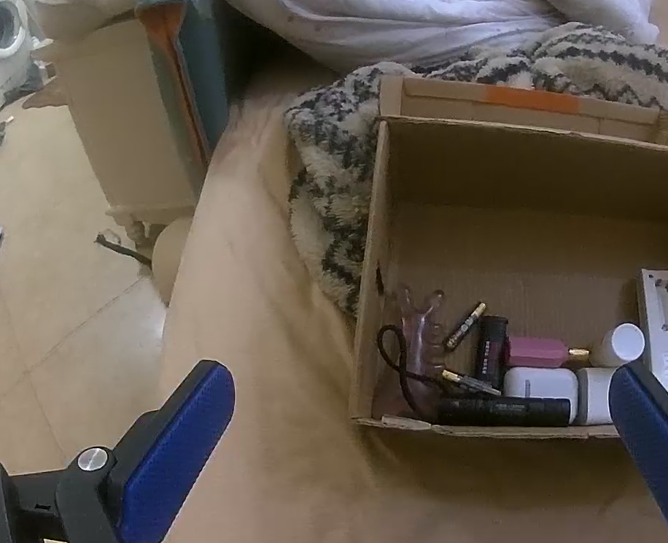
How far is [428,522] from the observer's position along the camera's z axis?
24.7 centimetres

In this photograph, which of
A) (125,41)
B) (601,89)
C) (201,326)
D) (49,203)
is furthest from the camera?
(49,203)

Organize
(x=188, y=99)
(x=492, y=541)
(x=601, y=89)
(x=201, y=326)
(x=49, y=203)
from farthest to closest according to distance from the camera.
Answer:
(x=49, y=203), (x=188, y=99), (x=601, y=89), (x=201, y=326), (x=492, y=541)

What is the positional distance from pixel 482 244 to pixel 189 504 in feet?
0.965

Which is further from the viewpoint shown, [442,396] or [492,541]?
[442,396]

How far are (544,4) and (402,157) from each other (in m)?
0.558

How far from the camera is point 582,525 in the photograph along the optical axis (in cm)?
22.5

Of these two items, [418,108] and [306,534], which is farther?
[418,108]

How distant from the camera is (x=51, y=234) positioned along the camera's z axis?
3.914 ft

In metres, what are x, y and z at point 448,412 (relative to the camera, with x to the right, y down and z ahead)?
(0.070, 0.092, 0.273)

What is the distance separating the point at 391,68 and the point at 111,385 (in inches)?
32.66

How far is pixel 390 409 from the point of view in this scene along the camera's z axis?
29.5 cm

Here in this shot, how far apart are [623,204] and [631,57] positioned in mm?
264

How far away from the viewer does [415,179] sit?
0.328 metres

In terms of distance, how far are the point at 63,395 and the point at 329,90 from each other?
87.6 cm

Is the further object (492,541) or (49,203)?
(49,203)

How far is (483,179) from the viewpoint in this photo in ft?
1.032

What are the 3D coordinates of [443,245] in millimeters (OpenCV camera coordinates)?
(85, -20, 345)

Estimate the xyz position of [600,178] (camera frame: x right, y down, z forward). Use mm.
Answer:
(194, -67, 283)

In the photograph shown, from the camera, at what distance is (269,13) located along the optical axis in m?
0.482

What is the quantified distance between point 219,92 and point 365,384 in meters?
0.448

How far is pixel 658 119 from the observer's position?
0.371 m

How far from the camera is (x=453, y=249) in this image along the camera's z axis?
0.342m
